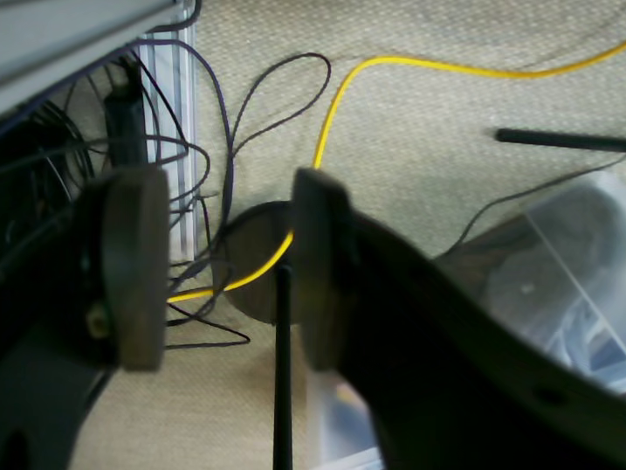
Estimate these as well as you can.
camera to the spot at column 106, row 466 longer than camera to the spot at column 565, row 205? yep
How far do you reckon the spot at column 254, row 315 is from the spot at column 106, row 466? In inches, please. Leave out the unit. 23.9
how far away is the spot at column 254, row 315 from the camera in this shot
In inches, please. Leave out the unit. 31.0
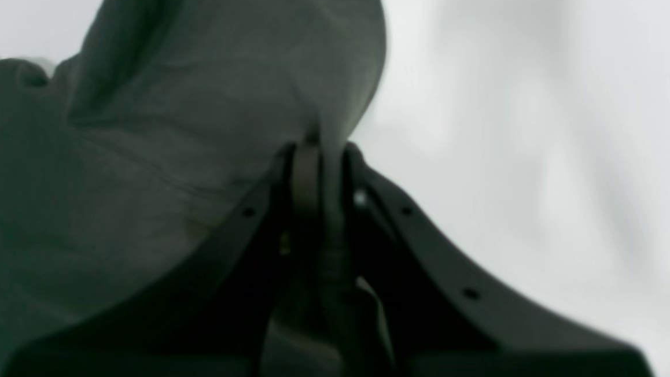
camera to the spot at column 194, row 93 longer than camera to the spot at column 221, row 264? yep
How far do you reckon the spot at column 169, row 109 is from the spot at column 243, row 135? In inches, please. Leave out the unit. 1.5
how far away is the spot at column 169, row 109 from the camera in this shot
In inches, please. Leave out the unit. 5.7
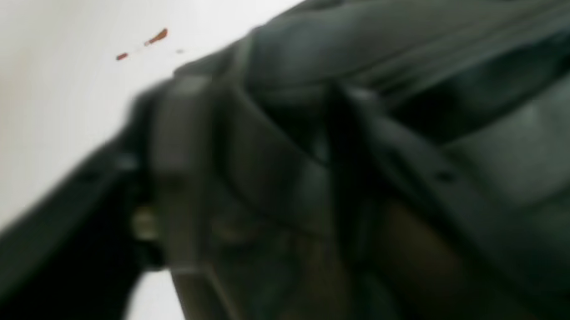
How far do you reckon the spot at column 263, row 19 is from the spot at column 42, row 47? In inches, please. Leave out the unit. 3.7
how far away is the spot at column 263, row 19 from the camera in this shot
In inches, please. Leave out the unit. 6.8
